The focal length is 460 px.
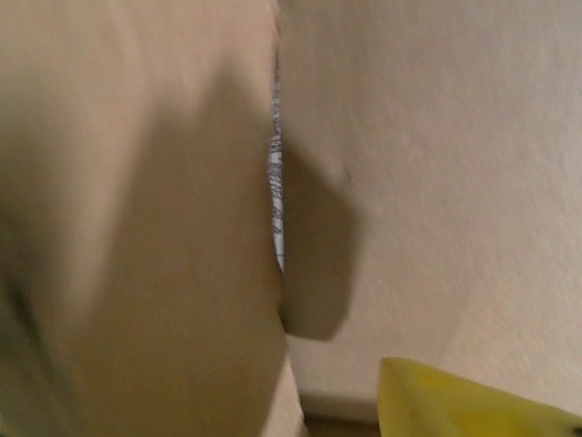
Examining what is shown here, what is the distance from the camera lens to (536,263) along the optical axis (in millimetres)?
127

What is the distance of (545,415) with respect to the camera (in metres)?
0.068

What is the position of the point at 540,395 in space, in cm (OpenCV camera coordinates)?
(7.1, 5.0, 13.0)

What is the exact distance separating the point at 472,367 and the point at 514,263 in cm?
3.2

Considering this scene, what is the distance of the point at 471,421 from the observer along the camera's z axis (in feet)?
0.237

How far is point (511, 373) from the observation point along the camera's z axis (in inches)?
5.13

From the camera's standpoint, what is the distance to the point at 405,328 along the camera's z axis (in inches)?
5.22

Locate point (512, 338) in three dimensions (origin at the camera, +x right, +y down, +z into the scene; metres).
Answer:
(0.062, 0.034, 0.129)

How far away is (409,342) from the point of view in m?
0.134

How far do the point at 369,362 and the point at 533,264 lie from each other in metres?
0.054

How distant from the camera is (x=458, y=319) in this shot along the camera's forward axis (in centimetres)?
13.0

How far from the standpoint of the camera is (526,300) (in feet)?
0.419

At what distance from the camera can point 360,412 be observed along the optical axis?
13.7 centimetres

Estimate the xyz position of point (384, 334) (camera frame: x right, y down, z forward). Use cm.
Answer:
(2.7, 3.4, 13.3)
